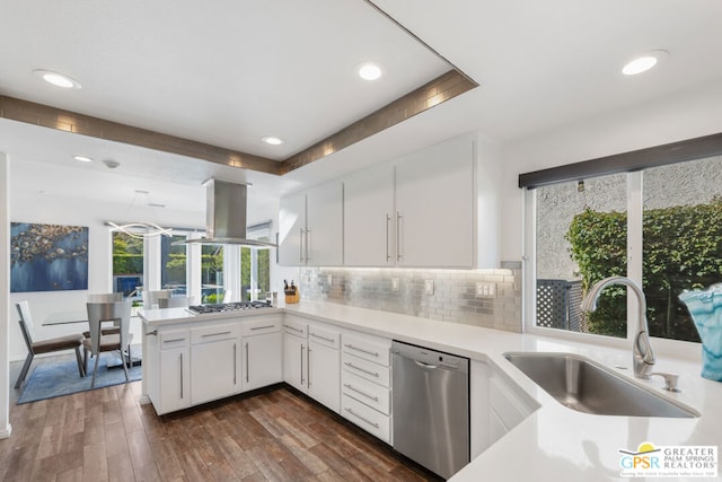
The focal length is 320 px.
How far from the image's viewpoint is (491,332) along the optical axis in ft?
7.55

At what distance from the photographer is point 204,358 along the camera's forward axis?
301 cm

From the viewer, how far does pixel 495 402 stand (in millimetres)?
1640

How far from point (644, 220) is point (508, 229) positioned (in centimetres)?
76

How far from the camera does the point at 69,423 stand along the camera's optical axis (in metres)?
2.80

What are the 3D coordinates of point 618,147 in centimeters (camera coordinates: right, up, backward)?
(153, 56, -192)

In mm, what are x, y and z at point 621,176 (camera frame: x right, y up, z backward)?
(1608, 398, -1995)

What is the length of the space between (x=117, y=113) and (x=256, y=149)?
1.05 metres

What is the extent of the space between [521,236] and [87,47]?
2.74m

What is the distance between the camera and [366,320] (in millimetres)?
2756

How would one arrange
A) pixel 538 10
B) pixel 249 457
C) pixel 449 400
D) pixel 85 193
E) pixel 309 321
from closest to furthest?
1. pixel 538 10
2. pixel 449 400
3. pixel 249 457
4. pixel 309 321
5. pixel 85 193

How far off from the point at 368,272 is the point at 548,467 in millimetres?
2705

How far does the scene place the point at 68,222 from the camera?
201 inches

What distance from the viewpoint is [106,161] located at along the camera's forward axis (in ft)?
9.09

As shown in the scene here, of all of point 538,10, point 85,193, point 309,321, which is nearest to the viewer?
point 538,10

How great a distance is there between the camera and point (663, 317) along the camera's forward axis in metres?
1.80

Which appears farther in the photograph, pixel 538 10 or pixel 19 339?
pixel 19 339

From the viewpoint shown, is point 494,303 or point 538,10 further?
point 494,303

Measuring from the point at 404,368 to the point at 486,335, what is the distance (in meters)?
0.60

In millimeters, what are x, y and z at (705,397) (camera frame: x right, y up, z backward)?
(1289, -587, -1207)

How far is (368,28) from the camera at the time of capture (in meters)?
1.42

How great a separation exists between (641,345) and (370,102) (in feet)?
6.29

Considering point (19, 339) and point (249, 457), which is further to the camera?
point (19, 339)
